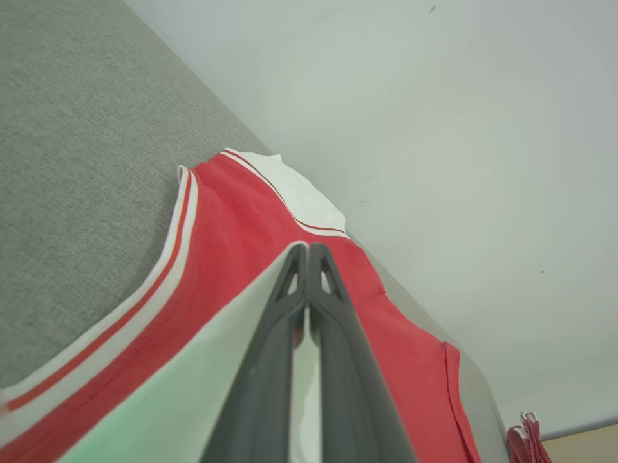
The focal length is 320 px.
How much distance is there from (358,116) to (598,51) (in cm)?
34.1

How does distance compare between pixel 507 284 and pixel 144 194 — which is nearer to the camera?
pixel 144 194

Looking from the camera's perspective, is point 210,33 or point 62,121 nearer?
point 62,121

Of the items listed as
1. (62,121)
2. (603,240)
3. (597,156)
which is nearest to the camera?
(62,121)

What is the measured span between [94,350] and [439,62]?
0.513 metres

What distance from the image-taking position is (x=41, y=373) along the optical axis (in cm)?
10.3

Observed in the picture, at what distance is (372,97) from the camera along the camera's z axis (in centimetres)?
47.3

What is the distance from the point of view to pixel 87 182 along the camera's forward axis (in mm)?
153

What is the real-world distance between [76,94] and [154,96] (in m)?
0.071

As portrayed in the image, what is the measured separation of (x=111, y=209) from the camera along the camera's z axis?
15.6cm

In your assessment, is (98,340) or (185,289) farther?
(185,289)

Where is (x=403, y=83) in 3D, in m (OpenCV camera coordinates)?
(0.140, -0.217, 0.462)

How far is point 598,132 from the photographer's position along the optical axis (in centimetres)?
48.3

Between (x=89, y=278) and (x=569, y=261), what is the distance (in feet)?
2.650

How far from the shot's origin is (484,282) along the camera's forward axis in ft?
2.197

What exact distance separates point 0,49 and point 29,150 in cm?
6.7

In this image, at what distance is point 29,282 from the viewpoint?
0.113m

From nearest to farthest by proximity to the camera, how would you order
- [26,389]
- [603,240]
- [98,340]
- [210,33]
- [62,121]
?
1. [26,389]
2. [98,340]
3. [62,121]
4. [210,33]
5. [603,240]

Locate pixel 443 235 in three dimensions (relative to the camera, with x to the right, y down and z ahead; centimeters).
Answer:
(26.4, 0.7, 60.7)

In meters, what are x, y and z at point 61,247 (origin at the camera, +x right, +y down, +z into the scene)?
(-0.106, 0.007, 0.128)

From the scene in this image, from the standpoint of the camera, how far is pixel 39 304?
0.113m

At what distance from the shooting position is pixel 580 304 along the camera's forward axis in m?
0.695

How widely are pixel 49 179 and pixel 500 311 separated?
0.838m
